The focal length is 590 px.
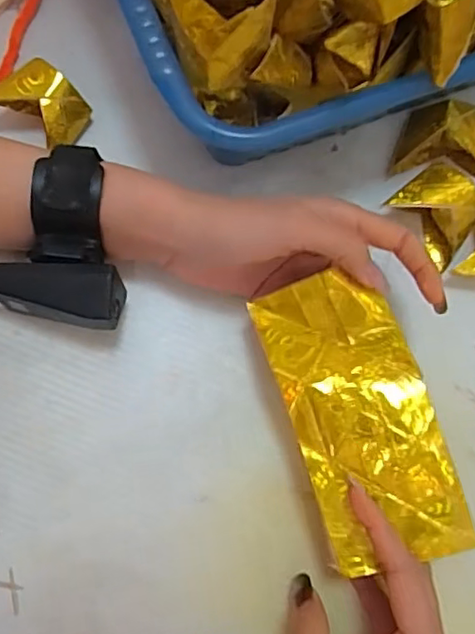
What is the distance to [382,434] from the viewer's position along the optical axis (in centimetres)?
30.2

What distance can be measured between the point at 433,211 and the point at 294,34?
135 mm

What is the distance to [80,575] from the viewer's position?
321 millimetres

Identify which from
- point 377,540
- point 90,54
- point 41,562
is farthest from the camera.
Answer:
point 90,54

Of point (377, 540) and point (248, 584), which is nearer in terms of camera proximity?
point (377, 540)

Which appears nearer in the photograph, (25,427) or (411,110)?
(25,427)

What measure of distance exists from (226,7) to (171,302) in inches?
6.48

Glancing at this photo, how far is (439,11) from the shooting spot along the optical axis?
0.912 ft

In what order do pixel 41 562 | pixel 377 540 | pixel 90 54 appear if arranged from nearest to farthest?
pixel 377 540
pixel 41 562
pixel 90 54

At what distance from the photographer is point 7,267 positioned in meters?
0.317

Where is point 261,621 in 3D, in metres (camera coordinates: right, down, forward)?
(0.012, 0.166, 0.323)

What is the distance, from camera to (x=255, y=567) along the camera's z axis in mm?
328

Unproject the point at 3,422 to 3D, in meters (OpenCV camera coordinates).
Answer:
(-0.135, 0.061, 0.333)

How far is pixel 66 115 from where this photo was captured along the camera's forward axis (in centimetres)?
36.0

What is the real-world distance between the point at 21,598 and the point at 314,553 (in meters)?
0.162

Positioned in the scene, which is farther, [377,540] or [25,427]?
[25,427]

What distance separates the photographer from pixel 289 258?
1.108 ft

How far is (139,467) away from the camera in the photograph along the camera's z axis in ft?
1.105

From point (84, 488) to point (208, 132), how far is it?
20.6 cm

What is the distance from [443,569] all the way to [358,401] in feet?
0.393

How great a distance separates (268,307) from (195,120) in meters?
0.105

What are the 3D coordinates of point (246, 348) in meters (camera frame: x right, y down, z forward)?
(0.005, 0.019, 0.355)

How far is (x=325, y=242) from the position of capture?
11.54 inches
